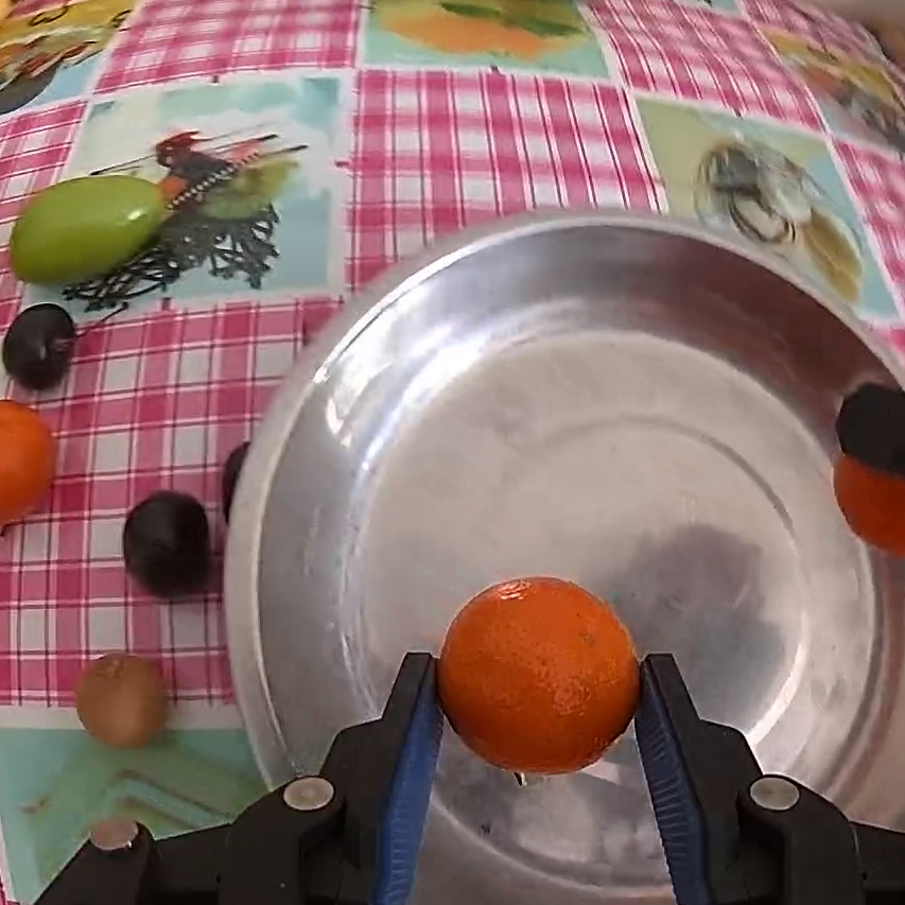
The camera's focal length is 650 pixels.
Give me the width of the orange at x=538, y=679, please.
35 millimetres
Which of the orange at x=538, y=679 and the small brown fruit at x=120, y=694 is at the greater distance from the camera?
the small brown fruit
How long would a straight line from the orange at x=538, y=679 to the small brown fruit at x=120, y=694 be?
104 millimetres
